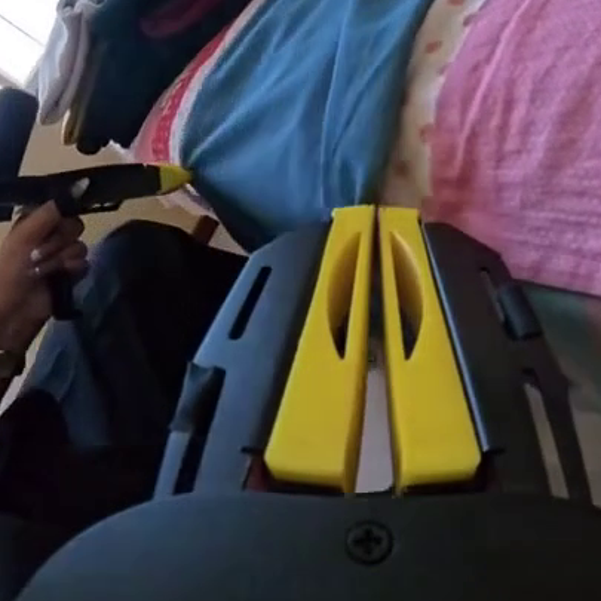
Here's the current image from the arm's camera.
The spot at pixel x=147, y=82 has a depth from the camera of 66.2 centimetres.
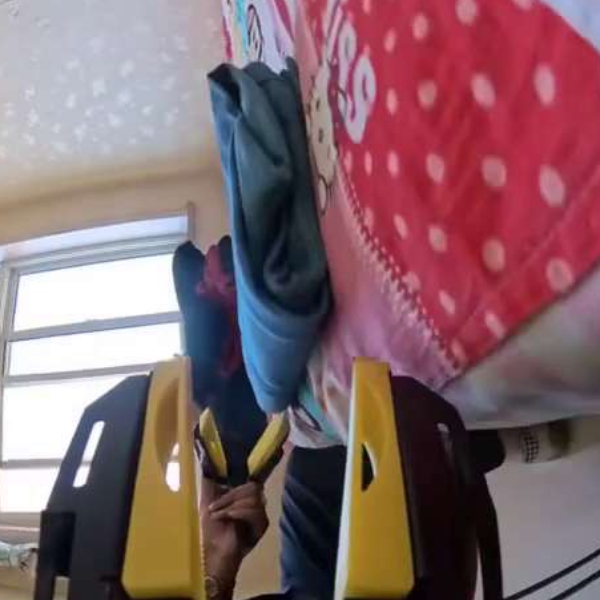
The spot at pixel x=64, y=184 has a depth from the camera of 213.6 centimetres.
